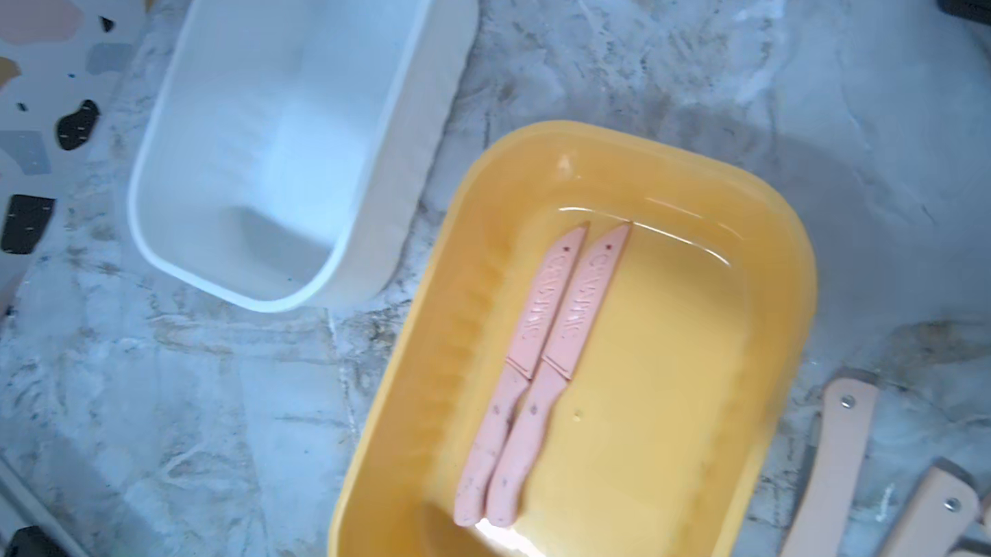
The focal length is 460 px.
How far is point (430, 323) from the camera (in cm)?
22.5
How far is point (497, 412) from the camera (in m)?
0.259
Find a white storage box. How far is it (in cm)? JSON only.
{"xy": [294, 110], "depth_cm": 33.4}
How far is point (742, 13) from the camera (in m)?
0.263
